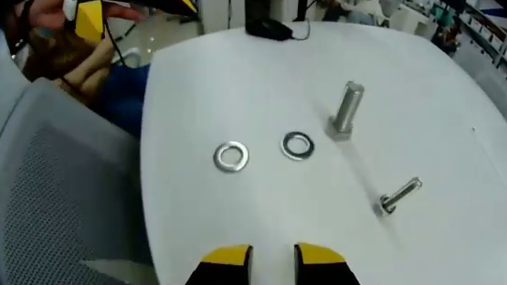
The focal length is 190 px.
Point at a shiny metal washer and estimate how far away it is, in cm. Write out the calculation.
Pixel: (227, 167)
Edge pixels: (214, 157), (248, 157)
Size in pixels = 248 - 214 = 34 px
True size ~ 3.5 cm
Depth = focal length * true size / size in pixels = 190 * 3.5 / 34 = 19.6 cm
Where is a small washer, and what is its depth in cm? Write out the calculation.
Pixel: (293, 135)
Edge pixels: (281, 146), (313, 146)
Size in pixels = 313 - 281 = 32 px
True size ~ 3.4 cm
Depth = focal length * true size / size in pixels = 190 * 3.4 / 32 = 20.2 cm
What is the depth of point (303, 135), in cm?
20.9
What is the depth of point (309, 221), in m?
0.159
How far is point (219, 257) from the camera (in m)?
0.085
